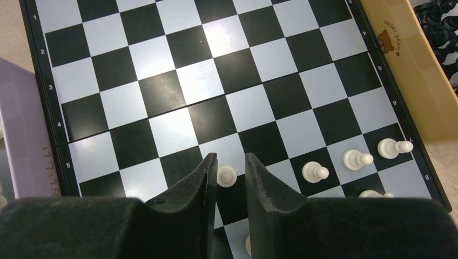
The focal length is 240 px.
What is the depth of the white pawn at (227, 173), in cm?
17.5
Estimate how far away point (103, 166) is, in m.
0.18
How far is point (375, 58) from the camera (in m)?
0.20
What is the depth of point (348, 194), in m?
0.18
